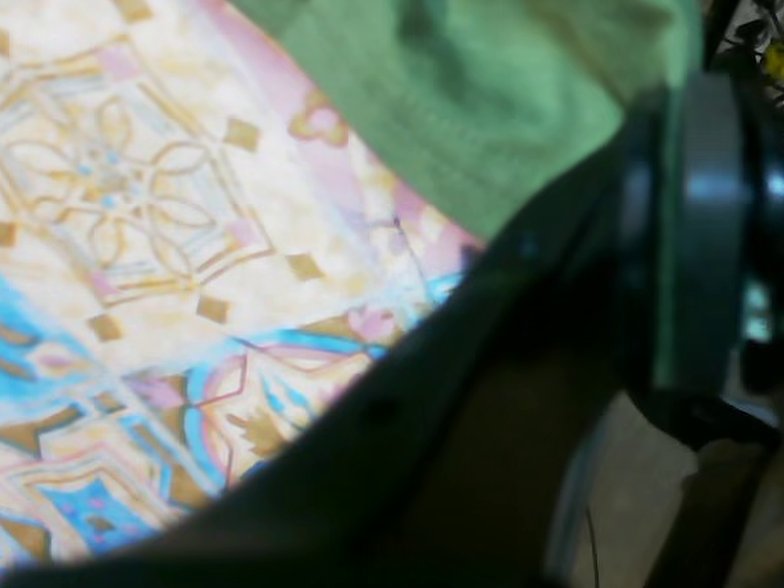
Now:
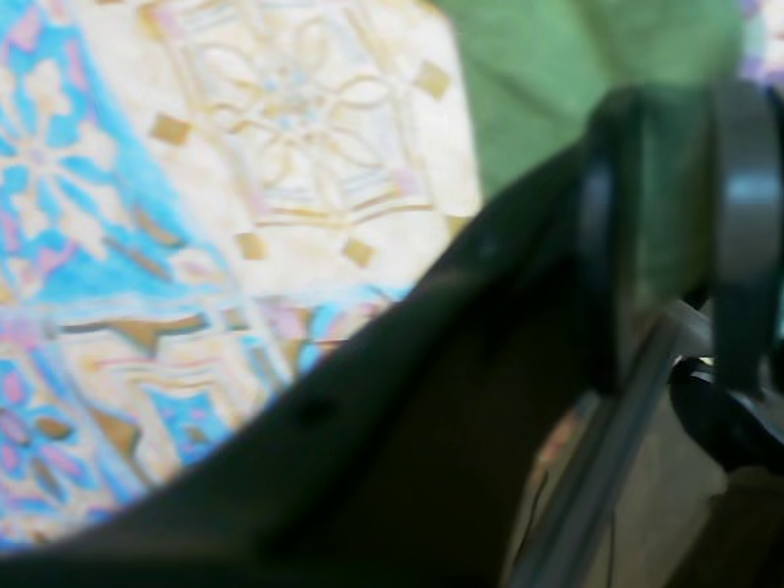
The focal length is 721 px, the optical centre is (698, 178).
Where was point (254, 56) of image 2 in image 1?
[62, 145]
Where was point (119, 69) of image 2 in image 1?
out of view
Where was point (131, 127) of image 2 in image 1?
out of view
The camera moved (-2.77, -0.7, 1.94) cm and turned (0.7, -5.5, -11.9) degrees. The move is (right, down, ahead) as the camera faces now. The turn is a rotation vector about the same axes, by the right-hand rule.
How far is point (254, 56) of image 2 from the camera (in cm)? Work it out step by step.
Match in image 1: (62, 145)
Lens distortion: too large to triangulate
Depth: about 15.9 cm
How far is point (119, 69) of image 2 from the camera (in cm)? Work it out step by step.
Match in image 1: out of view, so can't triangulate
Depth: about 17.0 cm
